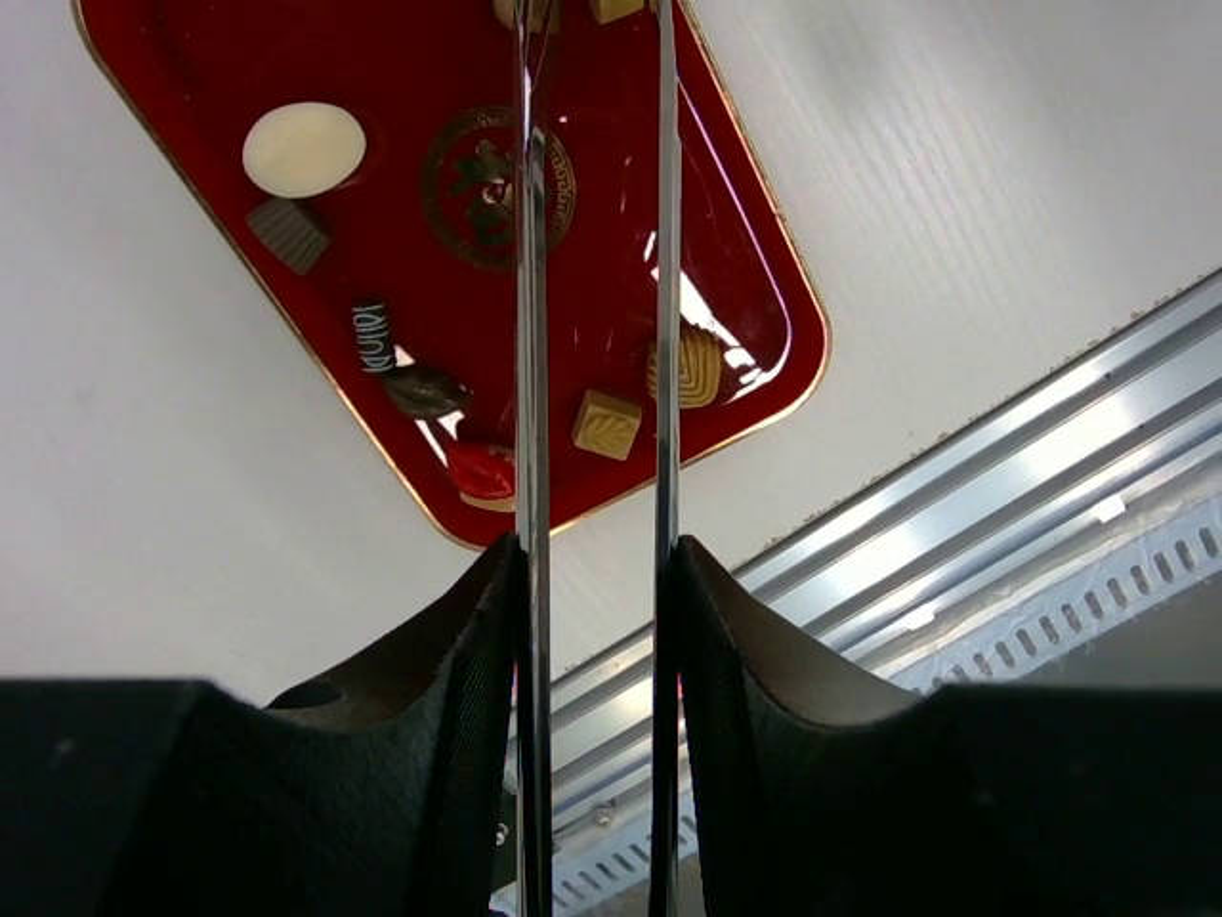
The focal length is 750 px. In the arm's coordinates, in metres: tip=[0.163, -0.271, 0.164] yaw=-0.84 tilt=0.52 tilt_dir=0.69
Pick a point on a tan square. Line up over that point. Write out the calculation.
Tan square: pixel (608, 421)
Spot straight below the gripper: (588, 373)
Offset right in the image ≈ 0.006 m
Offset up in the image ≈ -0.015 m
Image right, in the arm's axes = (cos(yaw), sin(yaw)) = (cos(-0.84), sin(-0.84)) = (0.667, -0.745)
Image up, in the arm's axes = (-sin(yaw), cos(yaw)) = (0.745, 0.667)
Move = offset right × image right + offset up × image up = 0.006 × (0.667, -0.745) + (-0.015) × (0.745, 0.667) = (-0.007, -0.014) m
Goal = tip + move = (0.163, -0.271) + (-0.007, -0.014) = (0.156, -0.285) m
Distance to move = √((-0.007)² + (-0.014)²) = 0.016 m
Lined up before moving (within 0.02 m)? 0.016 < 0.02, so yes
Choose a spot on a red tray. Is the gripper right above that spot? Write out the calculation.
Red tray: pixel (422, 67)
Spot straight below the gripper: (588, 373)
Offset right in the image ≈ -0.055 m
Offset up in the image ≈ 0.106 m
Image right, in the arm's axes = (cos(yaw), sin(yaw)) = (cos(-0.84), sin(-0.84)) = (0.667, -0.745)
Image up, in the arm's axes = (-sin(yaw), cos(yaw)) = (0.745, 0.667)
Move = offset right × image right + offset up × image up = -0.055 × (0.667, -0.745) + 0.106 × (0.745, 0.667) = (0.042, 0.112) m
Goal = tip + move = (0.163, -0.271) + (0.042, 0.112) = (0.205, -0.159) m
Distance to move = √(0.042² + 0.112²) = 0.120 m
Lined up (within 0.02 m)? 0.120 ≥ 0.02, so no
